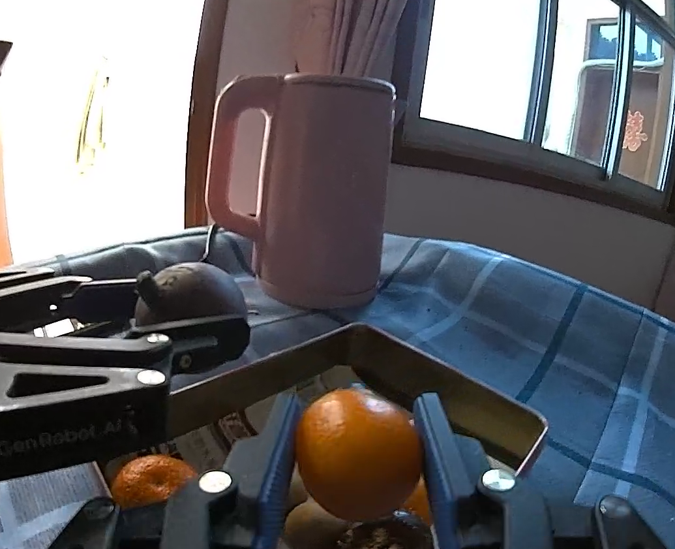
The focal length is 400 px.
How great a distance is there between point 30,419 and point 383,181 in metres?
0.37

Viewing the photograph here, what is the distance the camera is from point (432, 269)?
452 mm

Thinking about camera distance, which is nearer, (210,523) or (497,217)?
(210,523)

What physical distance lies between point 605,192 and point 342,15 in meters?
1.33

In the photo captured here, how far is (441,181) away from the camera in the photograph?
1.22 metres

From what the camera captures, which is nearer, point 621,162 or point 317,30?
point 317,30

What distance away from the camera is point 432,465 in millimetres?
83

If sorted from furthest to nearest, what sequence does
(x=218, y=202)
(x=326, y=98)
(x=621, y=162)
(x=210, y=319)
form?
(x=621, y=162) → (x=218, y=202) → (x=326, y=98) → (x=210, y=319)

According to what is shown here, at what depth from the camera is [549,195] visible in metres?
1.36

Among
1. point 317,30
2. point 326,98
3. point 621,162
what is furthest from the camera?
point 621,162

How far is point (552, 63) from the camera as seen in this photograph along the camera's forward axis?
121.8 cm

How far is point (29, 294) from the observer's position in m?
0.13

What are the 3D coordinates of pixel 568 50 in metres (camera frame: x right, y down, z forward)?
(0.937, -0.954, 1.263)

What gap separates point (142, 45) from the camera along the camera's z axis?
0.91m

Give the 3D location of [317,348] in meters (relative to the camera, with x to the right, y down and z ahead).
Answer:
(-0.013, 0.047, 0.253)

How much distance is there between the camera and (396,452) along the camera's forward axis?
3.61 inches

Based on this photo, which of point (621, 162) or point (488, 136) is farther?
point (621, 162)

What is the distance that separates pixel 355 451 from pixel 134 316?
0.424ft

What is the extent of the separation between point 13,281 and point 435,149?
1205 millimetres

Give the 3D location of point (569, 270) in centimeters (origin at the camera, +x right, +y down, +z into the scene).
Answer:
(101.2, -3.2, 153.7)

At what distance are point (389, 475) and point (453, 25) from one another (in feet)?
4.62

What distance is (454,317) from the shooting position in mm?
387

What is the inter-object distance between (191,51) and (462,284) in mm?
997
